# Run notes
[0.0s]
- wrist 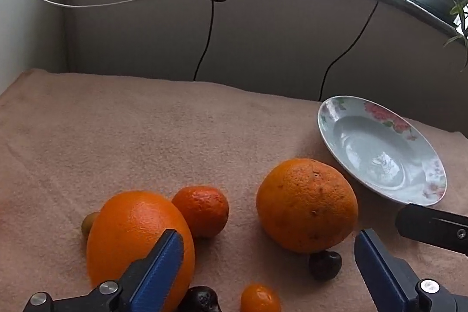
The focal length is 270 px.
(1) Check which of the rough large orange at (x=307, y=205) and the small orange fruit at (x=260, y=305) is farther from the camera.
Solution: My answer is the rough large orange.
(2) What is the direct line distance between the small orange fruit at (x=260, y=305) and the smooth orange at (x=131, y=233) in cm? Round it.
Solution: Around 8 cm.
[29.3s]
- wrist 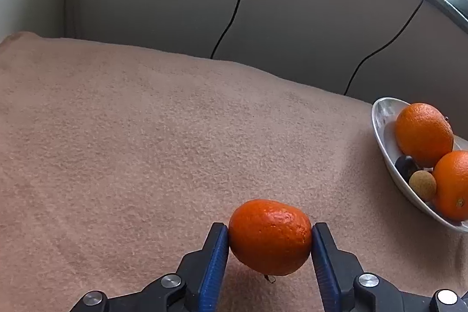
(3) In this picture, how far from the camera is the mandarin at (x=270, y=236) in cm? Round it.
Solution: Looks like 11 cm.
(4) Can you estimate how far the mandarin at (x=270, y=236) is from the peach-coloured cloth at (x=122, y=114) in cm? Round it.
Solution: It comes to 14 cm.
